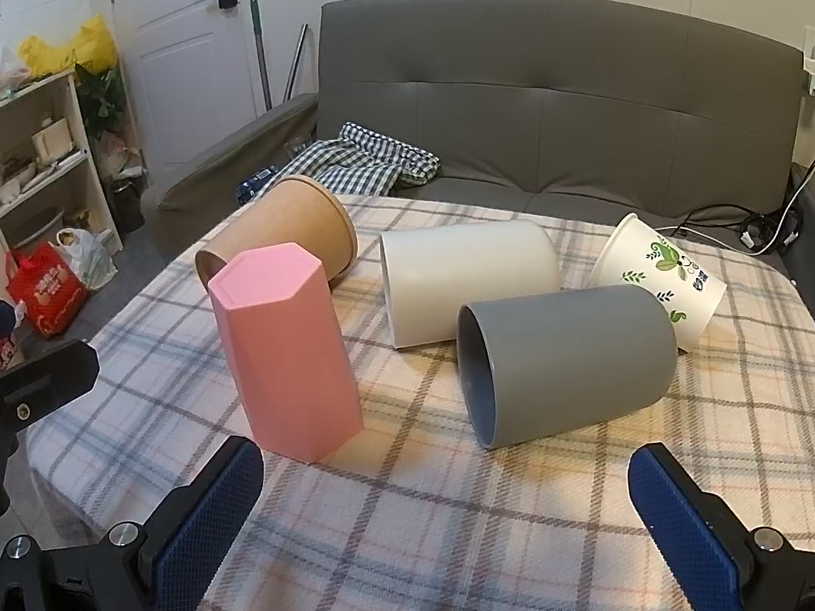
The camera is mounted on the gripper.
Which border of the frame, right or left, lies nearest the grey cup at (572, 358)? -> right
If a sheet were pulled sideways across the picture so it covered the pink cup at (271, 301) before the grey cup at (572, 358), which side would it come from, left or right? -> left
Suppose two copies of the leaf-printed paper cup at (639, 256) slid sideways at the same speed in opposite directions. Which way, left or right, is the one that exits the photo last going? -> left
